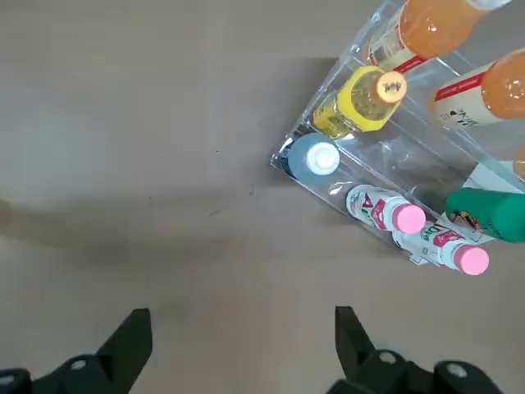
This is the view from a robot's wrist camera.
the green bottle from gripper fingertips (centimetres) = 40.6
